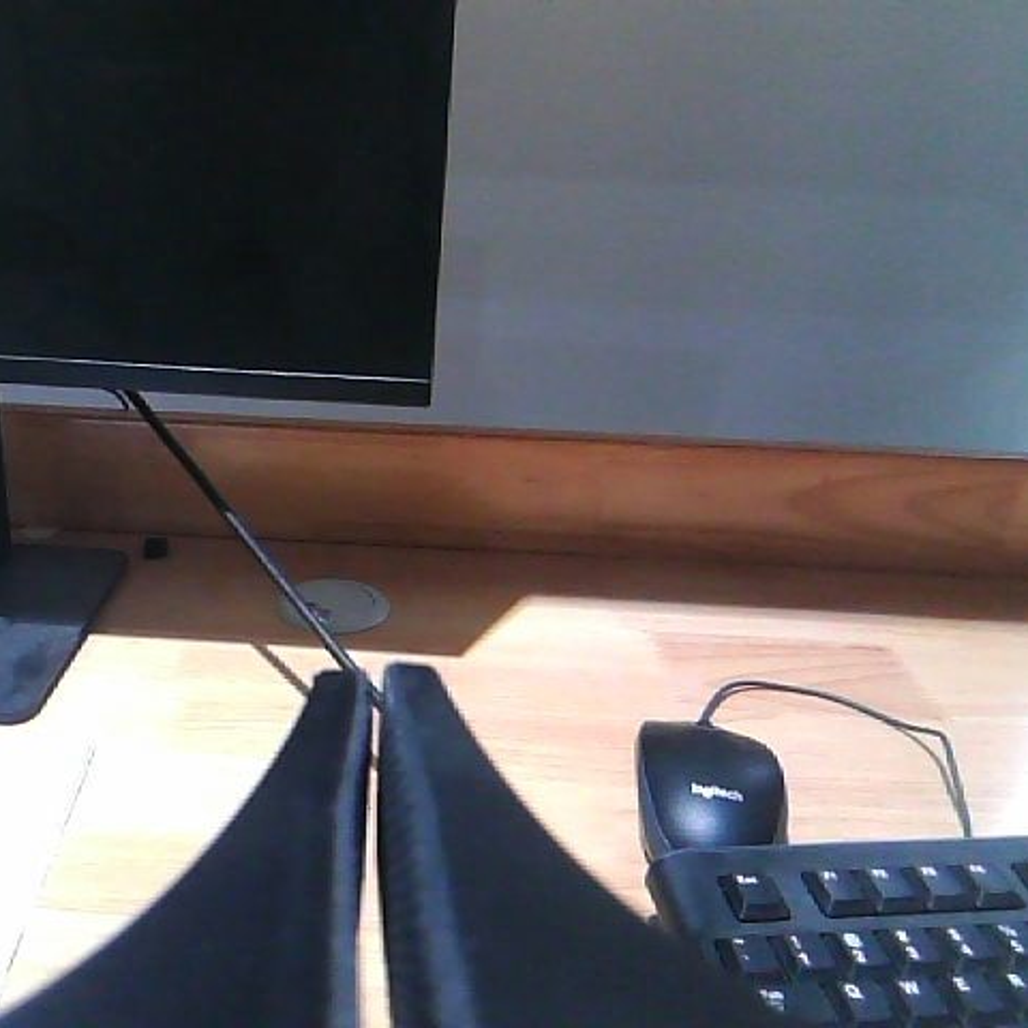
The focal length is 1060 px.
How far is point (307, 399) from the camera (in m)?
0.48
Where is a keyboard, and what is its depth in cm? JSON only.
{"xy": [926, 932], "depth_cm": 35.8}
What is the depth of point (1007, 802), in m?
0.48
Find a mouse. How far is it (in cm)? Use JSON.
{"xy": [712, 787], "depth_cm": 42.6}
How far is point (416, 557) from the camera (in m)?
0.68
